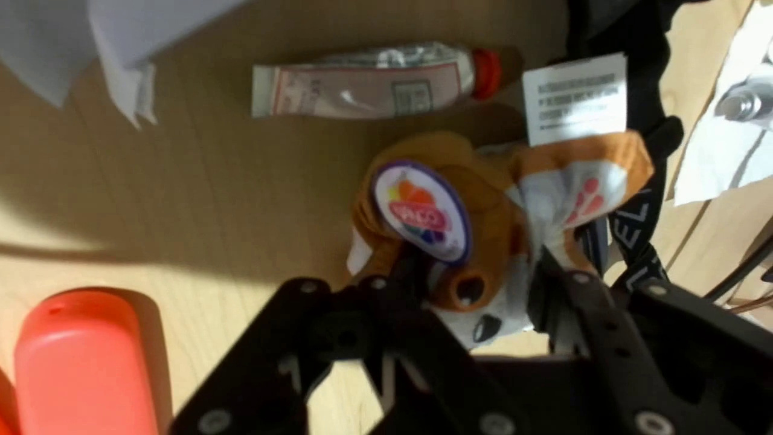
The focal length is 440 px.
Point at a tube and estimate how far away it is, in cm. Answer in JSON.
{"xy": [375, 84], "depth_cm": 13.1}
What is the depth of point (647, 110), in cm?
16.4
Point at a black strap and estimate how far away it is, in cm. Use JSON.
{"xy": [663, 139], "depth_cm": 17.1}
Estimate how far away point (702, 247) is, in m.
0.332
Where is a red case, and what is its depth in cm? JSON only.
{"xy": [84, 362], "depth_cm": 14.2}
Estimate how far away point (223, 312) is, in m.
0.175
